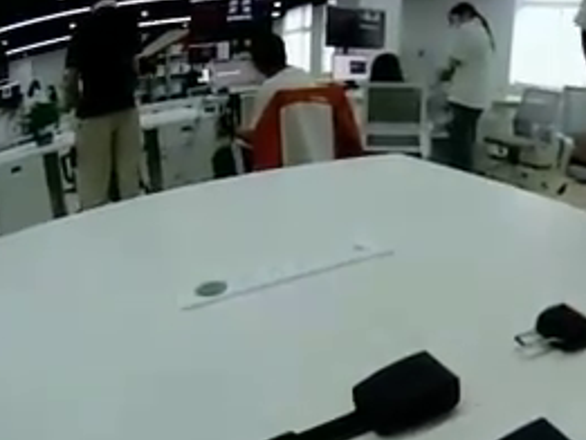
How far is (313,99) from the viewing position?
2902mm

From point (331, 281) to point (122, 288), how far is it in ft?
0.942

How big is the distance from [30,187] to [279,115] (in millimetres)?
1916

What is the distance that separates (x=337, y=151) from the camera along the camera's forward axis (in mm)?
3088

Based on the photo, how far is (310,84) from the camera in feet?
9.577

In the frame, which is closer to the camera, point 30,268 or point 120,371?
point 120,371

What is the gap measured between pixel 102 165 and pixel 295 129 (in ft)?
4.259

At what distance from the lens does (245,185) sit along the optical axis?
1129 millimetres

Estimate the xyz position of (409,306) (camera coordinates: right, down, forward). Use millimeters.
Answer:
(127, 95, 504)

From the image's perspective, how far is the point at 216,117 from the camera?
3757 mm

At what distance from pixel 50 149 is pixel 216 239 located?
2.907 m

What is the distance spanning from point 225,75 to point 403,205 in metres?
3.292

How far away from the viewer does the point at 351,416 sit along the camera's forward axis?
1.080 feet

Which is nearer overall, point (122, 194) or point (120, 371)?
point (120, 371)

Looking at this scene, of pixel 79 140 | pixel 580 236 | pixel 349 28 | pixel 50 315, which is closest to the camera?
pixel 50 315

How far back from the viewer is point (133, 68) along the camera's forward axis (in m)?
2.931

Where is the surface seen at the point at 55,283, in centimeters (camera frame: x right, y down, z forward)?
(-37.0, 7.8, 66.3)

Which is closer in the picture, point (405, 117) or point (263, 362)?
point (263, 362)

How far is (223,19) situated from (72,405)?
4.127 metres

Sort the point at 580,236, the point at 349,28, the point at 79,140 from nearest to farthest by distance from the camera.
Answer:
the point at 580,236
the point at 79,140
the point at 349,28

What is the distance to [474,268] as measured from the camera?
23.19 inches

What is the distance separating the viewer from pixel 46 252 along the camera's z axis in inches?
32.12

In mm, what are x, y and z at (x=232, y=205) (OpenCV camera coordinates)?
(-123, -31, 959)
